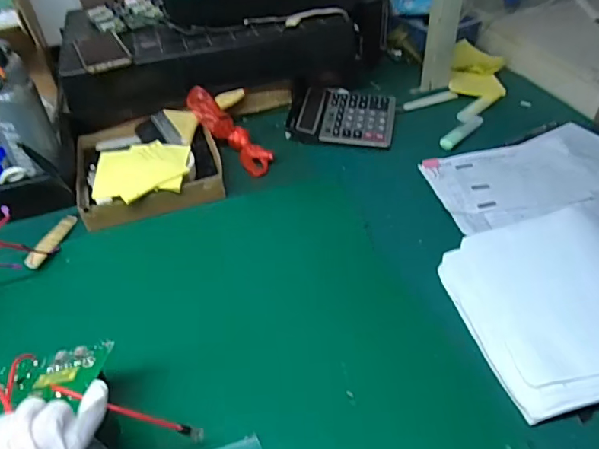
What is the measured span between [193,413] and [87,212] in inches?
13.56

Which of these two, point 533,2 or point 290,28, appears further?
point 533,2

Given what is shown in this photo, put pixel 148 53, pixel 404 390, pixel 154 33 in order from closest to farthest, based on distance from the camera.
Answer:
1. pixel 404 390
2. pixel 148 53
3. pixel 154 33

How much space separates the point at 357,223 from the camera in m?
0.71

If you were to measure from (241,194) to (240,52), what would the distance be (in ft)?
0.88

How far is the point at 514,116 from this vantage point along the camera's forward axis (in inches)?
37.92

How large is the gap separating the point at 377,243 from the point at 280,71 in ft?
1.39

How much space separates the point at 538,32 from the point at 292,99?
1.692ft

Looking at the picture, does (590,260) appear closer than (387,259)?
Yes

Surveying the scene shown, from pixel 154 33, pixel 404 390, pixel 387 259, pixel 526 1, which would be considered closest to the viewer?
pixel 404 390

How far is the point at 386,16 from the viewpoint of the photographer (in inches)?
42.24

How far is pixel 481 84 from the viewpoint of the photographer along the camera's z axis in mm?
987

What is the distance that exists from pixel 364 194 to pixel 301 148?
0.582 ft

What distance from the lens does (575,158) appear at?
0.79 m

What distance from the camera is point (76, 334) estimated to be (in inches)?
24.99

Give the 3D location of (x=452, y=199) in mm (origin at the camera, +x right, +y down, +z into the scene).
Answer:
(227, -37, 729)

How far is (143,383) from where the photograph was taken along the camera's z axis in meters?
0.52

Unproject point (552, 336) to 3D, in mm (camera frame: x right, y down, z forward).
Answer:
(262, 117, 512)

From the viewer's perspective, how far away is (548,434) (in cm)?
46.9

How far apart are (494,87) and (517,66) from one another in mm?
105

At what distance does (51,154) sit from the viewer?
74.6 cm

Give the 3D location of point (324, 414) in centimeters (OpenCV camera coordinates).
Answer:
(2.6, 19.5, 50.0)

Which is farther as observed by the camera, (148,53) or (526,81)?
(526,81)
